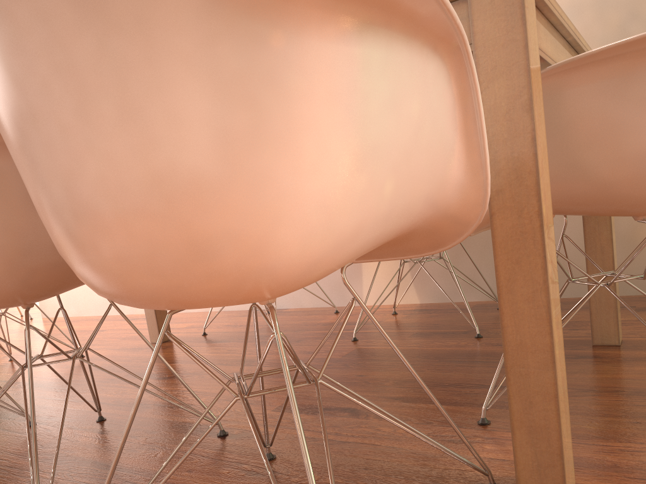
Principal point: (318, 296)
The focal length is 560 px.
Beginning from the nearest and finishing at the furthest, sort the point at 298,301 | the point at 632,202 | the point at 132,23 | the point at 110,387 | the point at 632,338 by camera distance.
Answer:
1. the point at 132,23
2. the point at 632,202
3. the point at 632,338
4. the point at 110,387
5. the point at 298,301

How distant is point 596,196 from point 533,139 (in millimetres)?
368

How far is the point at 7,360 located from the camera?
9.48 feet

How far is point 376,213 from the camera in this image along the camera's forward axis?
663 millimetres

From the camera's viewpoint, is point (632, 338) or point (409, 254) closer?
point (409, 254)

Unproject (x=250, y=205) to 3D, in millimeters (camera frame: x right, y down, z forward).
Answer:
(-68, -90, 552)

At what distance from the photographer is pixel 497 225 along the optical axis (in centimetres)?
83

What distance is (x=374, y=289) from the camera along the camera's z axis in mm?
2924

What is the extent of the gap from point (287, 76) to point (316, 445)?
2.97 ft

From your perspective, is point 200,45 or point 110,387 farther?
point 110,387

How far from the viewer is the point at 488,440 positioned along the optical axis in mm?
1147

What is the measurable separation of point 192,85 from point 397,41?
24 cm

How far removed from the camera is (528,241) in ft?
2.67

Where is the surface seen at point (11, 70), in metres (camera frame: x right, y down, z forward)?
(-0.31, -0.23, 0.56)

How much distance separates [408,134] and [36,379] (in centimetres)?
219

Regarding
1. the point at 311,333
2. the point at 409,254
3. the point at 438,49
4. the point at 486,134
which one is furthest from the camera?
the point at 311,333

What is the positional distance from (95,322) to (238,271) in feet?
11.7

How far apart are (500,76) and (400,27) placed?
26 centimetres

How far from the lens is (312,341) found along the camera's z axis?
230 cm

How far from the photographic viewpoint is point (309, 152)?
1.82ft

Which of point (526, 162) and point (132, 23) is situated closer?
point (132, 23)

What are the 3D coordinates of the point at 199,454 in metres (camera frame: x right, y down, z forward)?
(-0.28, 0.37, 1.29)

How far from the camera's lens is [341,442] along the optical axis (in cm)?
124
